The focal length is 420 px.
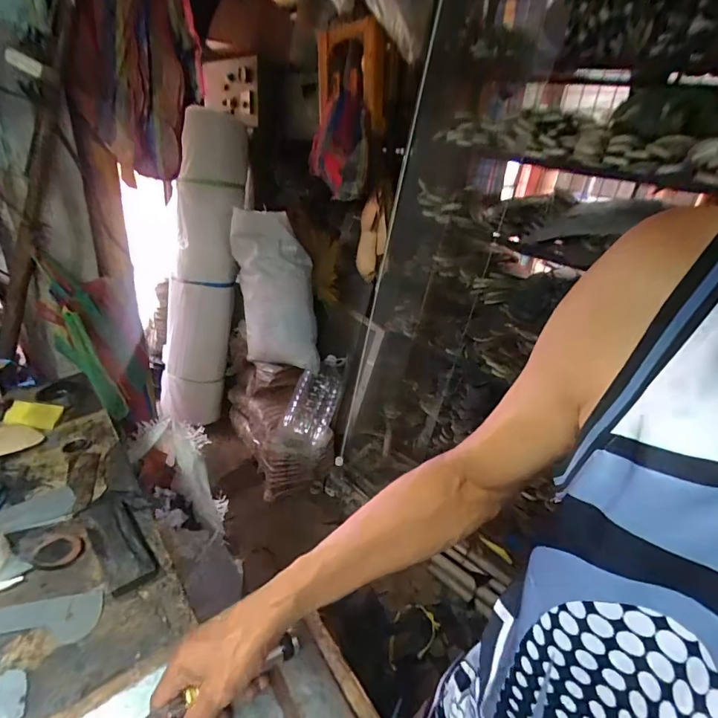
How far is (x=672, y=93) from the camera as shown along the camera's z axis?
1.107 meters

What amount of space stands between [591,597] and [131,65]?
101.1 centimetres

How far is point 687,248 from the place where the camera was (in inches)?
8.21

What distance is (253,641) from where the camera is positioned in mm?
362

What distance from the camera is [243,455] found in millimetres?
2016

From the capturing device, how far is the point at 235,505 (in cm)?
175.6

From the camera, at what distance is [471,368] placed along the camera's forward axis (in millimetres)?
1549

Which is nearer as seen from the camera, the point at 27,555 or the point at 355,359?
the point at 27,555

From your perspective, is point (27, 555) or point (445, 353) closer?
point (27, 555)

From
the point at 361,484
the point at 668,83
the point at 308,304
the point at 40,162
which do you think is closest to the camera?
the point at 40,162

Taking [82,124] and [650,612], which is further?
[82,124]

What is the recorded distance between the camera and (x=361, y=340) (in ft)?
6.070

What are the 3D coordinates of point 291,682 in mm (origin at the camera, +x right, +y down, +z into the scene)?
(-66, 320, 412)

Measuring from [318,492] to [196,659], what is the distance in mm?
1438

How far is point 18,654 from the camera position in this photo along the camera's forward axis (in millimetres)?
456

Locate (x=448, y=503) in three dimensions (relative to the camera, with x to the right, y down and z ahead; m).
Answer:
(0.088, 0.142, 0.409)

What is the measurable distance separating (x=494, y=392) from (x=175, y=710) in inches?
51.96

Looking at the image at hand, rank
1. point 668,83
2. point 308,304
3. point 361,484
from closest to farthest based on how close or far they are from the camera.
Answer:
point 668,83 < point 361,484 < point 308,304

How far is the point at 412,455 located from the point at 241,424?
84.0 cm

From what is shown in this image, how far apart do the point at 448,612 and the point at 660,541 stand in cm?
146.4

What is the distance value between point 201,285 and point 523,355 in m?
1.381

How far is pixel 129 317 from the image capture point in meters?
1.039

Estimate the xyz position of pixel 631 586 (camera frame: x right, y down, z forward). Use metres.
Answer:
(0.138, 0.115, 0.212)
